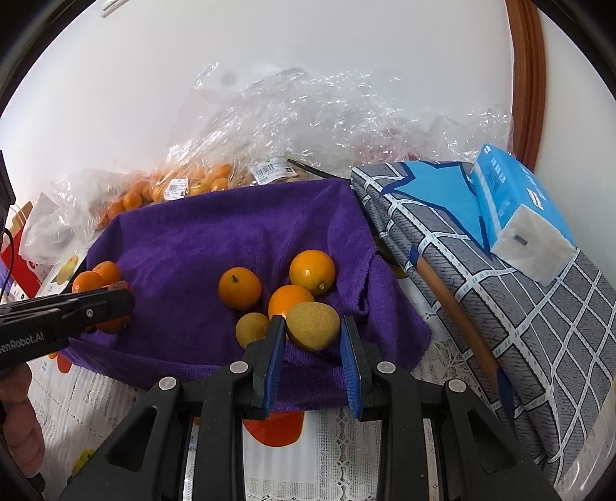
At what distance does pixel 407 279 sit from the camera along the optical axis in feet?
0.613

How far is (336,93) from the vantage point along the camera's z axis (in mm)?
291

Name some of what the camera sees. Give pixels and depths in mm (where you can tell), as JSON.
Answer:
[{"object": "grey checked cloth", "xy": [539, 308]}, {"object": "tan longan", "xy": [313, 326], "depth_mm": 108}, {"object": "purple towel", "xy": [200, 247], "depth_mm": 234}, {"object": "blue tissue pack", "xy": [516, 208]}, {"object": "yellowish longan", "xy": [252, 330], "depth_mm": 138}]

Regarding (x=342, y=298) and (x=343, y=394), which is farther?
(x=342, y=298)

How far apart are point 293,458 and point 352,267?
0.420 feet

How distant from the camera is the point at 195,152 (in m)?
0.339

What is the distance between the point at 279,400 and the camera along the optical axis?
0.110m

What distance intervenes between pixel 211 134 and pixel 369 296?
368 mm

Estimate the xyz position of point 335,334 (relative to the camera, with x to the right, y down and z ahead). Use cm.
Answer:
(1.1, 3.5, 11.0)

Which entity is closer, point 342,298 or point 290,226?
point 342,298

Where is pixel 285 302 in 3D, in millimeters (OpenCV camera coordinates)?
(-16, 24, 141)

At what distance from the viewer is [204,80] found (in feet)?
0.947

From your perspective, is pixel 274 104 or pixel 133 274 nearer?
pixel 133 274

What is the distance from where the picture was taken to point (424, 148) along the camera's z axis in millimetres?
302

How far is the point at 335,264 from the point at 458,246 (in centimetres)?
9.3

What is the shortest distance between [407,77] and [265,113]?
0.248m

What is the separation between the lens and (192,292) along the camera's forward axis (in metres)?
0.187

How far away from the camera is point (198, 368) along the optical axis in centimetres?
10.5
